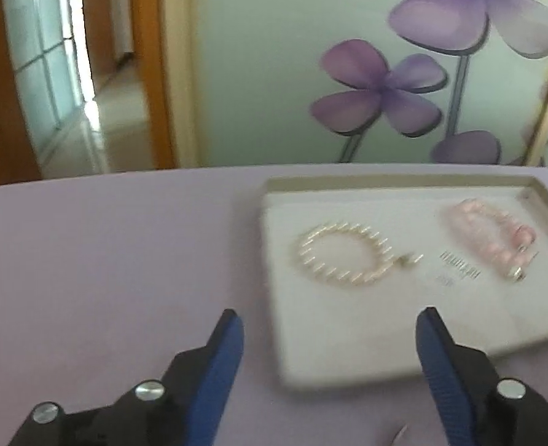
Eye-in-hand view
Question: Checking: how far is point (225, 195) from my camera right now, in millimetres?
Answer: Approximately 351 millimetres.

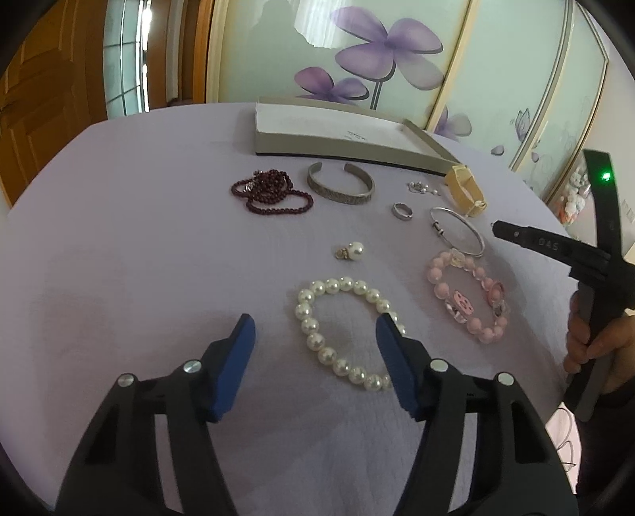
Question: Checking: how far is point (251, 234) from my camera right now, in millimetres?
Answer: Approximately 167 millimetres.

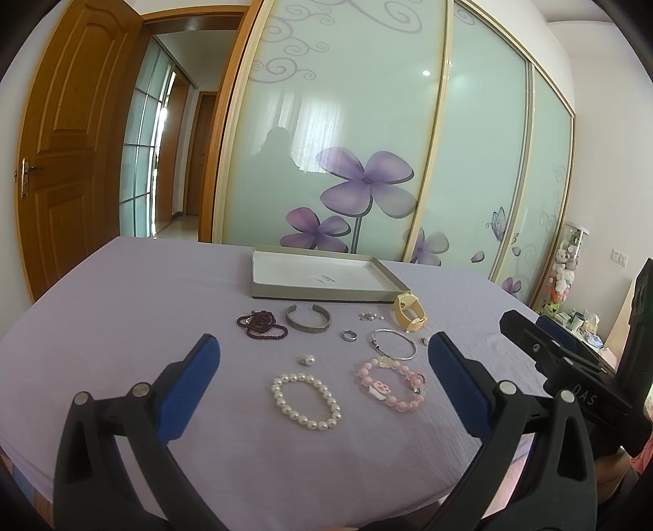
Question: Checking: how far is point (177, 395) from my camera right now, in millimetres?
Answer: Approximately 66 millimetres.

